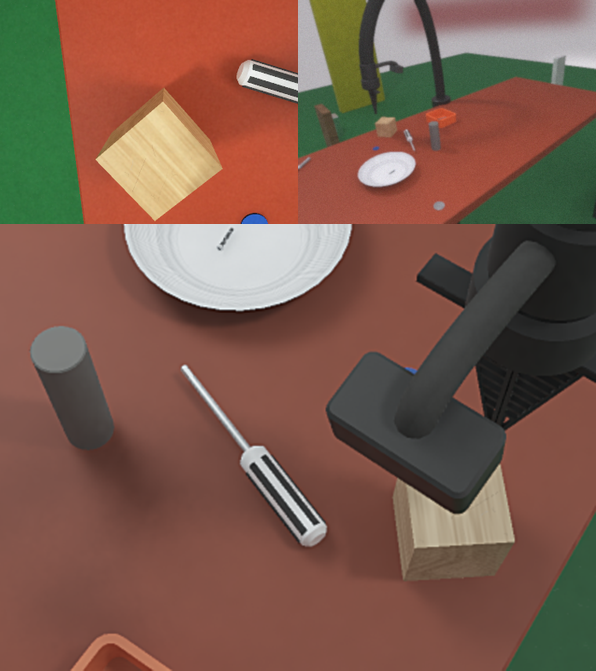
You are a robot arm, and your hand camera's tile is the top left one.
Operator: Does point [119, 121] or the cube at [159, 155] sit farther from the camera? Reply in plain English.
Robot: Point [119, 121].
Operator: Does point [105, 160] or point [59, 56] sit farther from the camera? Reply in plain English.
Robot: Point [59, 56].
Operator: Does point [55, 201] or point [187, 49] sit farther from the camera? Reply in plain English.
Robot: Point [55, 201].
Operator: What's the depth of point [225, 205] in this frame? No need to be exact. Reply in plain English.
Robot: Estimated at 23 centimetres.
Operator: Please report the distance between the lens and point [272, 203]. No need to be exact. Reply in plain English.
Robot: 23 centimetres, roughly.
